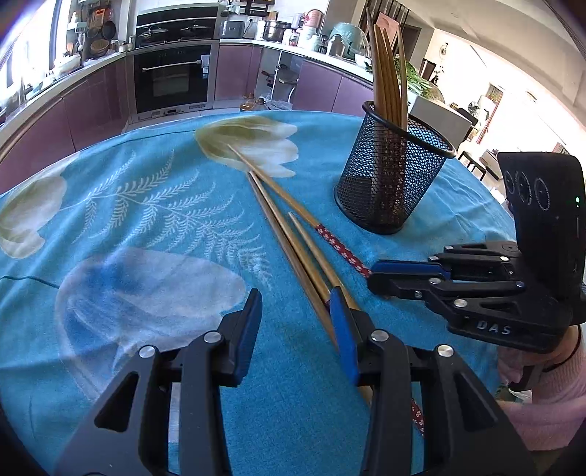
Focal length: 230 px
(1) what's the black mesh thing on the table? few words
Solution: a wire mesh cup holding sticks
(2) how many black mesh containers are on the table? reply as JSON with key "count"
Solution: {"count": 1}
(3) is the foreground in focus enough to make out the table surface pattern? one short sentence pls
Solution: Yes, the foreground is sharp enough to see the leaf pattern clearly.
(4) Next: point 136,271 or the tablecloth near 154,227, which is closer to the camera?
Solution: point 136,271
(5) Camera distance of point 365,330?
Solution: 7.8 centimetres
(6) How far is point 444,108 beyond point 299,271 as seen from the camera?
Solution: 49.2 centimetres
